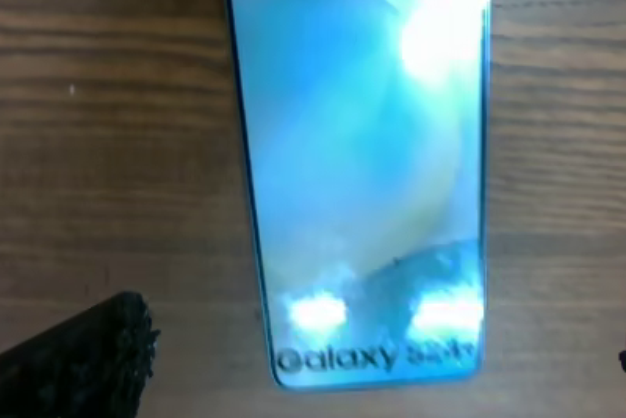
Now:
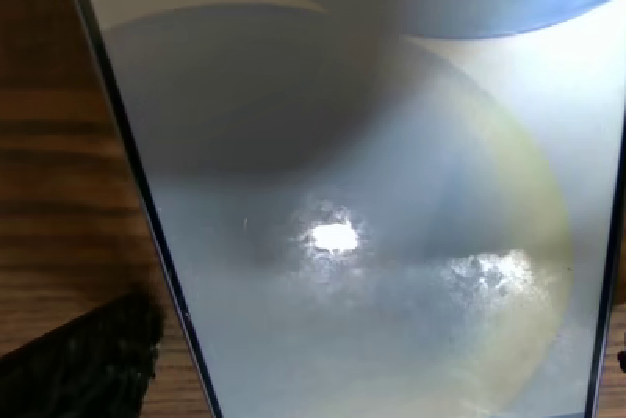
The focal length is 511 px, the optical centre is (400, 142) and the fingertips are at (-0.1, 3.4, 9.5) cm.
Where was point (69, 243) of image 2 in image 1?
[185, 110]
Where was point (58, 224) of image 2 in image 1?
[181, 98]
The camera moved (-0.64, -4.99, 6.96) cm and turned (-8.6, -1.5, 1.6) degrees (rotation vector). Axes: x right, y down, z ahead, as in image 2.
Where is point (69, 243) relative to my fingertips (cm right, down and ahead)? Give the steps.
Same point in image 1: (185, 110)
Lens distortion: small
Corrected for the turn = (185, 110) rotated by (8.6, 1.5, -1.6) degrees = (195, 38)
Shift in y = 38 − 243 = -205 px
Pixels from centre = 38 − 142 = -104 px
Depth = (focal length × move down − pixels from centre × move ahead) ÷ shift = (511 × (-4.99) − (-104) × 6.96) ÷ (-205) = (-2549.89 − (-723.84)) ÷ (-205) = -1826.05 ÷ (-205) = 8.9 cm
Right of the camera = (x − centre x) × depth ÷ focal length = (69 − 400) × 8.9 ÷ 511 = -5.8 cm
Down from the camera = (y − centre y) × depth ÷ focal length = (243 − 142) × 8.9 ÷ 511 = 1.8 cm
Offset = (right, down, depth) − fingertips = (-5.8, 1.8, 8.9) − (-0.1, 3.4, 9.5) = (-5.7, -1.6, -0.6) cm
If I closed now, would that point be between the fingertips? no
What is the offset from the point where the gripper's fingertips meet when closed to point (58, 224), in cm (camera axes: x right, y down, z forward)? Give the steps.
Same point in image 1: (181, 98)
Lens distortion: small
Corrected for the turn = (181, 98) rotated by (8.6, 1.5, -1.6) degrees = (190, 26)
Shift in y = 26 − 224 = -198 px
Pixels from centre = 26 − 142 = -116 px
Depth = (focal length × move down − pixels from centre × move ahead) ÷ shift = (511 × (-4.99) − (-116) × 6.96) ÷ (-198) = (-2549.89 − (-807.36)) ÷ (-198) = -1742.53 ÷ (-198) = 8.8 cm
Right of the camera = (x − centre x) × depth ÷ focal length = (58 − 400) × 8.8 ÷ 511 = -5.9 cm
Down from the camera = (y − centre y) × depth ÷ focal length = (224 − 142) × 8.8 ÷ 511 = 1.4 cm
Offset = (right, down, depth) − fingertips = (-5.9, 1.4, 8.8) − (-0.1, 3.4, 9.5) = (-5.8, -2.0, -0.7) cm
If I closed now, would that point be between the fingertips? no
